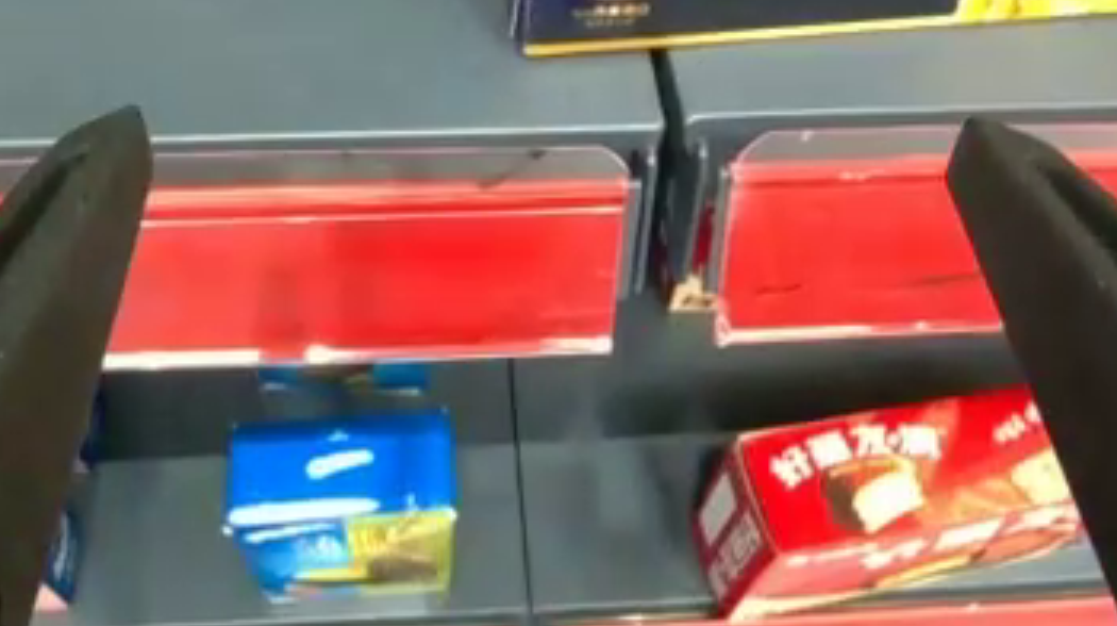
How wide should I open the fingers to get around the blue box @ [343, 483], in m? 0.093 metres.
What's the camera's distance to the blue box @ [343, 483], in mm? 427 millimetres.
